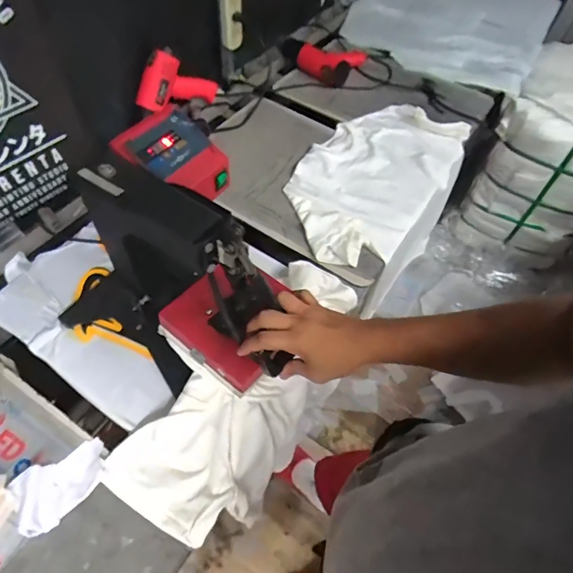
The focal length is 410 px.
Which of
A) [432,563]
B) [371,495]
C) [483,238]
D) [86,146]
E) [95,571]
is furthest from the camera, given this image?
[483,238]

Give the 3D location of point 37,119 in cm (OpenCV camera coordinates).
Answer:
(-47.9, -32.1, 79.5)

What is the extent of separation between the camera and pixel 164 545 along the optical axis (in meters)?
0.582

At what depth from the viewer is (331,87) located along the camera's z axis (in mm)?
1255

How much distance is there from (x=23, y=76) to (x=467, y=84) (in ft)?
4.284

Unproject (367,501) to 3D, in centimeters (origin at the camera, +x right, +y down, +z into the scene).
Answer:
(8.8, 23.2, 44.6)

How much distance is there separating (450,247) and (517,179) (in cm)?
45.5

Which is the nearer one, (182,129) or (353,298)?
(182,129)

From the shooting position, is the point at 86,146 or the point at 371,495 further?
the point at 86,146

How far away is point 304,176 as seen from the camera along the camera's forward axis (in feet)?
3.252

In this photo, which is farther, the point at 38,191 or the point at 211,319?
the point at 38,191

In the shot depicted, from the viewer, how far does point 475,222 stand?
1.936m

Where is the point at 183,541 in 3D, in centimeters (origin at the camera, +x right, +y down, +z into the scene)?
(-14.2, 35.2, 57.1)

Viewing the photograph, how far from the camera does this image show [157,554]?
0.575 m

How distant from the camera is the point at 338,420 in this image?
59.84 inches

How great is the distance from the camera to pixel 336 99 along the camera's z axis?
1.231 m

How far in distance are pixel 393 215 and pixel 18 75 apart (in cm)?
78.8

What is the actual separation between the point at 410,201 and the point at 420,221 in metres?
0.310

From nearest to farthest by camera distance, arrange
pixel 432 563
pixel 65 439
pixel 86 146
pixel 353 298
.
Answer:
pixel 432 563 → pixel 65 439 → pixel 353 298 → pixel 86 146

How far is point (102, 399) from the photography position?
68.4 cm

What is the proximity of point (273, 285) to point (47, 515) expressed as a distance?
1.481 ft

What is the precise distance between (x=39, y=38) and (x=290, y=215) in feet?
1.837

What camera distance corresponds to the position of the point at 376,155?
107.3 centimetres
